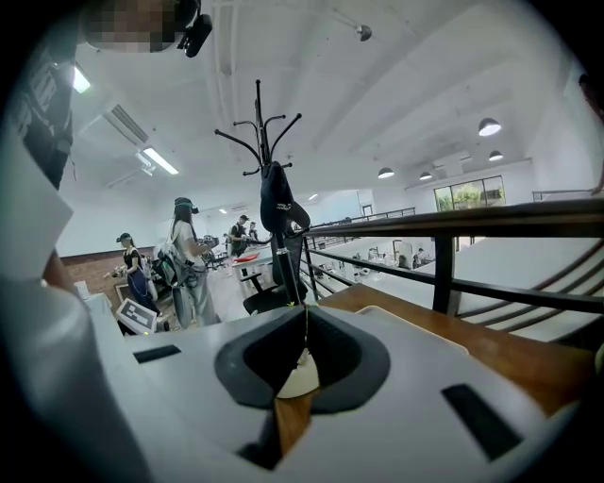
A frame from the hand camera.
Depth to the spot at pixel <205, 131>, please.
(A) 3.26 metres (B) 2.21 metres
(B)
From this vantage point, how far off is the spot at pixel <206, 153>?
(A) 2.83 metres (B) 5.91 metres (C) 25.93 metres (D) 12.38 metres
(A)
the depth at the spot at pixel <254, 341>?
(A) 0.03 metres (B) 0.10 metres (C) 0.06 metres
(C)
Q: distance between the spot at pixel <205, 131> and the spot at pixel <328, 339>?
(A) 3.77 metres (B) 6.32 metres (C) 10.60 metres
(A)
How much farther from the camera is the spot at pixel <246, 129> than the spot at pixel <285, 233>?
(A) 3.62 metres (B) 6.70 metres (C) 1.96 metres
(C)
